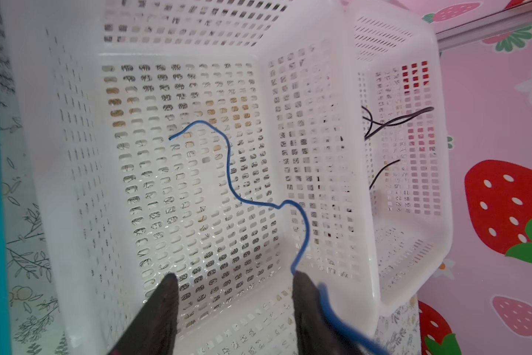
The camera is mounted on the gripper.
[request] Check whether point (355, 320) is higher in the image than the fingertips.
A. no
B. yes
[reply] A.
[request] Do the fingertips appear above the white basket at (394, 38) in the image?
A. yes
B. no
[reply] B.
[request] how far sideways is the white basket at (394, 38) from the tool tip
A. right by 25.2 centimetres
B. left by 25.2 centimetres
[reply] A.
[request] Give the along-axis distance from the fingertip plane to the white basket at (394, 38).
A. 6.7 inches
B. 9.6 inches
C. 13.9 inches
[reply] C.
